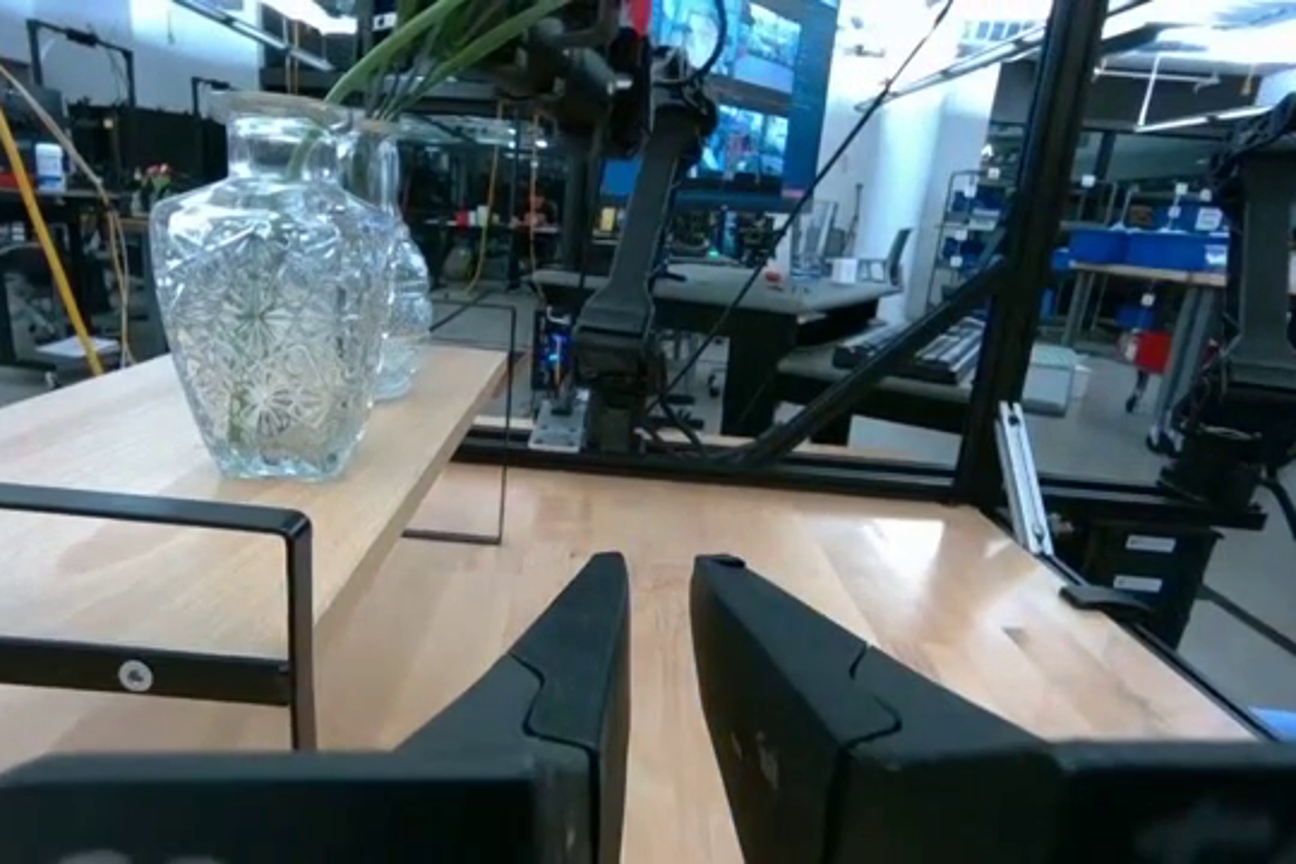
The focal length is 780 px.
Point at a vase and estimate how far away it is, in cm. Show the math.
Position in the image: (270, 253)
Endpoints: (263, 477), (276, 93)
Span in pixels = √((276 - 263)² + (477 - 93)²) = 384 px
True span ≈ 13.0 cm
Distance = focal length × true span / span in pixels = 780 × 13.0 / 384 = 26.4 cm
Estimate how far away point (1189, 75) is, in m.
4.139
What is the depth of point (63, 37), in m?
4.183
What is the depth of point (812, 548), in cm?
64.6
